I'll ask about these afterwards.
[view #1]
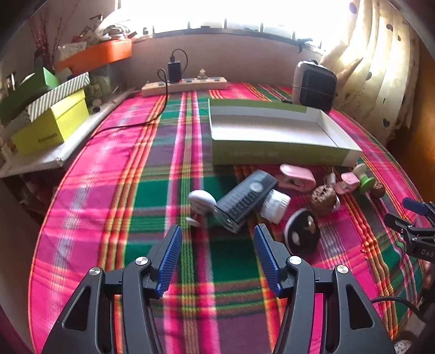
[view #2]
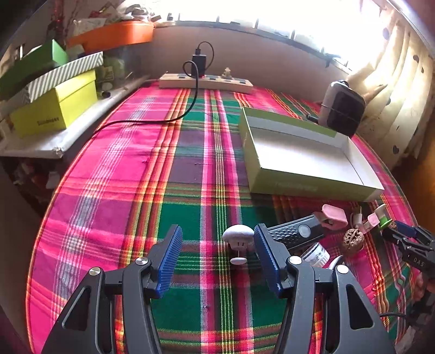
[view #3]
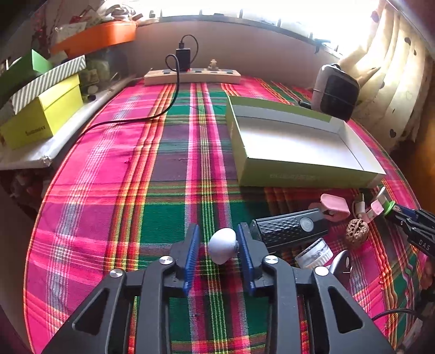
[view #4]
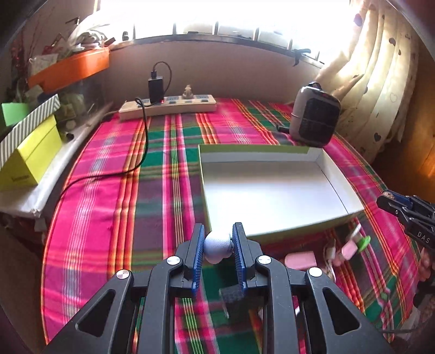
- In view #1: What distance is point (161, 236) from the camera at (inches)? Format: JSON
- {"answer_in": 5.5}
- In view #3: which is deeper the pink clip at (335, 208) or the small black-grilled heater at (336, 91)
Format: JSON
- {"answer": "small black-grilled heater"}
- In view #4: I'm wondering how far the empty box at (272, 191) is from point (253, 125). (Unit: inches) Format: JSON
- {"answer_in": 8.3}
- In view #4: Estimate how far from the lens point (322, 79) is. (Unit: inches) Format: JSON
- {"answer_in": 17.4}
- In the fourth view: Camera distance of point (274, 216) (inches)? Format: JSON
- {"answer_in": 8.2}
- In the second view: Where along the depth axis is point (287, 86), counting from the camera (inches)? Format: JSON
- {"answer_in": 20.8}
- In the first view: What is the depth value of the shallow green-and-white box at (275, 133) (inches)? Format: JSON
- {"answer_in": 10.2}
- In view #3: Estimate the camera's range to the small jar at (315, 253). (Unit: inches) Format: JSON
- {"answer_in": 3.9}
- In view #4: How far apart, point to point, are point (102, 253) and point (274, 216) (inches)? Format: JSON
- {"answer_in": 8.7}
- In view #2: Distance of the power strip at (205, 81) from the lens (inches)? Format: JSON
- {"answer_in": 15.1}
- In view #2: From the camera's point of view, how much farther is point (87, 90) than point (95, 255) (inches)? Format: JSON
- {"answer_in": 5.9}
